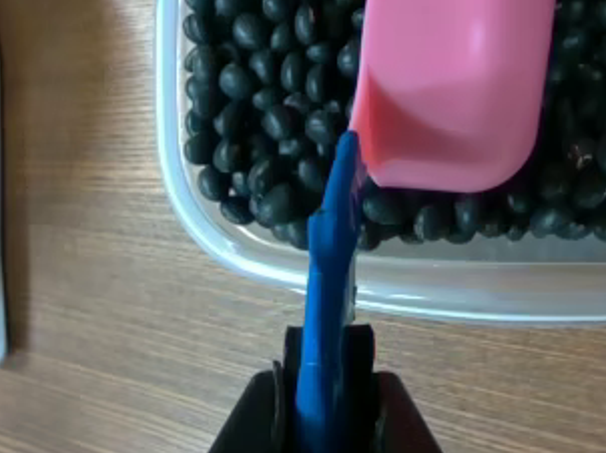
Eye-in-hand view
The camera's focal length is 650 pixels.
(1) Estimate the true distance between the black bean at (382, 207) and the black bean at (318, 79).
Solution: 3.6 cm
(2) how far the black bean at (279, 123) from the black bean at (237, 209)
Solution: 2.6 cm
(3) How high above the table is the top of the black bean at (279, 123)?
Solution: 7.0 cm
